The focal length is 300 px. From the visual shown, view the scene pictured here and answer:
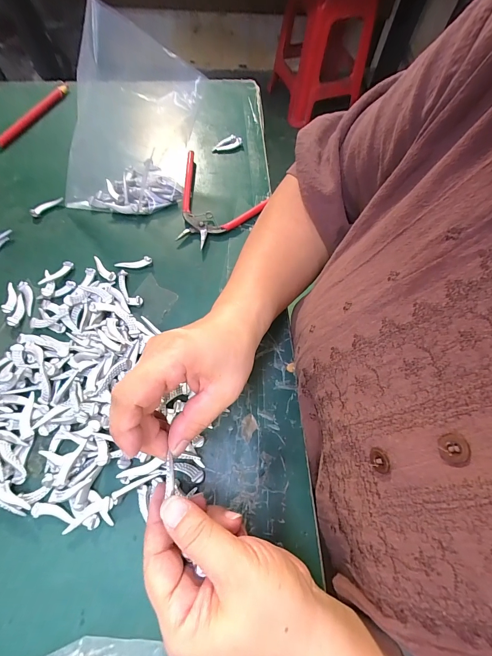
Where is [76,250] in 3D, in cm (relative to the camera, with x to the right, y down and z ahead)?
(-18.6, -8.5, 33.4)

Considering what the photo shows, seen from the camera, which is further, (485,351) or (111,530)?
(111,530)

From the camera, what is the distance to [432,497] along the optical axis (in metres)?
0.14

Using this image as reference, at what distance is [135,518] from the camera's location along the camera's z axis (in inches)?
9.33

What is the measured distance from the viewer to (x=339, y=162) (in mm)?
258

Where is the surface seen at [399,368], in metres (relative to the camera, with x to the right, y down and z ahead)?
(0.085, 0.023, 0.167)

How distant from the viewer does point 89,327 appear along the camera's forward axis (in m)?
0.29

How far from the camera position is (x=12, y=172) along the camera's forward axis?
37.7cm

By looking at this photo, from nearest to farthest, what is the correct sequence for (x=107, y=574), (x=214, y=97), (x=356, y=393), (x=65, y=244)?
(x=356, y=393), (x=107, y=574), (x=65, y=244), (x=214, y=97)

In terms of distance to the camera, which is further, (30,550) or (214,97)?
(214,97)

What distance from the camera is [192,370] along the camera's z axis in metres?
0.19

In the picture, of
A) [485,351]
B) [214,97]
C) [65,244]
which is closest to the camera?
[485,351]

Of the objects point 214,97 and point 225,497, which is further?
point 214,97

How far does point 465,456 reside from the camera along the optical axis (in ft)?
0.46

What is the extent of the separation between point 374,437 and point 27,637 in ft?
0.91

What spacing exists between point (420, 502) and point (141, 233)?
1.147 ft

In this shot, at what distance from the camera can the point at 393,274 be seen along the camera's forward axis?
17.6 centimetres

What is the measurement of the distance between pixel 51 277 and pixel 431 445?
1.167 ft

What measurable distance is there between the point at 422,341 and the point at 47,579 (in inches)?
12.16

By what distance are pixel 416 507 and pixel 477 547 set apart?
2.5 centimetres

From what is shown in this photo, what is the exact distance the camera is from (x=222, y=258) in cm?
33.9

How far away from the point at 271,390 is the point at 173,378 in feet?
0.41

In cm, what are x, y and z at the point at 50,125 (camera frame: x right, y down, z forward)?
(-26.5, -27.4, 41.3)
